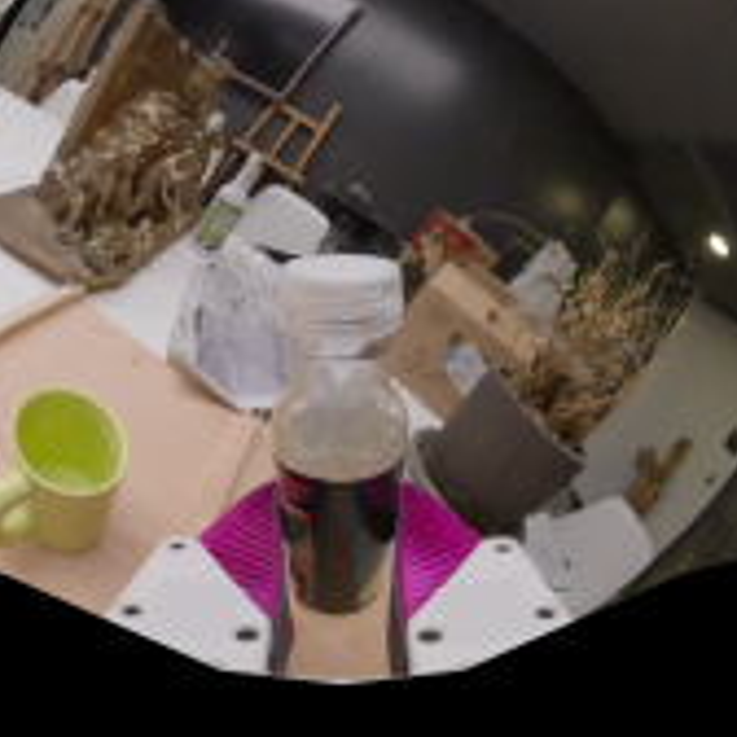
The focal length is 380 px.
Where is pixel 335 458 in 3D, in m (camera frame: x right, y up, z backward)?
(-0.009, -0.025, -0.106)

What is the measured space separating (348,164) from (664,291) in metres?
2.950

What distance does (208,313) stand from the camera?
0.532m

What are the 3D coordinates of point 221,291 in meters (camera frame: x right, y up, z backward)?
(-0.249, 0.128, -0.609)

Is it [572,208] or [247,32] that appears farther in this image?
[572,208]

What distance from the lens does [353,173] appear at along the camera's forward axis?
6.878 ft

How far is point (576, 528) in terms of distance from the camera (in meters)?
1.183

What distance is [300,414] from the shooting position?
10.7 cm

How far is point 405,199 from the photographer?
2192 mm

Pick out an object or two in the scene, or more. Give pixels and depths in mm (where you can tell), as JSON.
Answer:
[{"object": "crinkled clear bag", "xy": [239, 331]}, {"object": "yellow-green mug", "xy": [54, 467], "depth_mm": 206}, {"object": "small clear bottle", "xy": [339, 454]}]

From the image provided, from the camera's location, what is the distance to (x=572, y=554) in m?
1.116

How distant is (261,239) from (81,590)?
1696 mm

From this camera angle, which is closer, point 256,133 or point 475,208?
point 256,133

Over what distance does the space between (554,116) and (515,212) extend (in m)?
0.809

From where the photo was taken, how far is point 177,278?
0.571 meters

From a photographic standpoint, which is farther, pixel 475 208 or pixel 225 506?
pixel 475 208

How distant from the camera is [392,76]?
1.823m

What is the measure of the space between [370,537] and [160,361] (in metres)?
0.375
